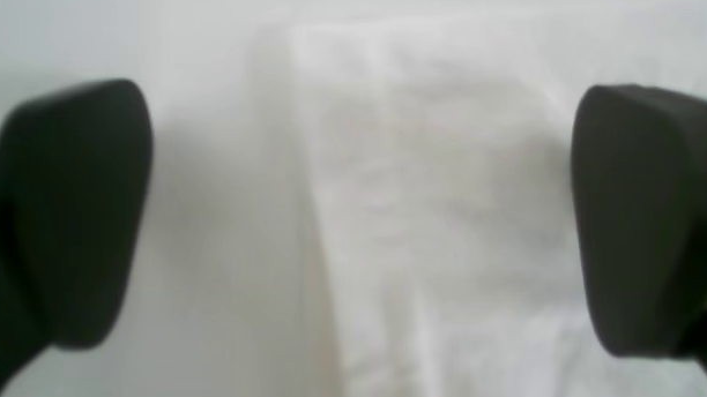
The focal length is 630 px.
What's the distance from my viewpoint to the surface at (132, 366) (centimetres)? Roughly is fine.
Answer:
13 centimetres
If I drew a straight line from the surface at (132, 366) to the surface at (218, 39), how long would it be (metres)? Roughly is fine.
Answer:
0.07 metres
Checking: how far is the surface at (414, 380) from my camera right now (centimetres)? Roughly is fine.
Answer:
12 centimetres
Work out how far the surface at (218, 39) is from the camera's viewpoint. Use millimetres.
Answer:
127 millimetres
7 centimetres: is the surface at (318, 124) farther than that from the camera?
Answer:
yes
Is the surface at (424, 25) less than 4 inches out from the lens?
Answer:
no
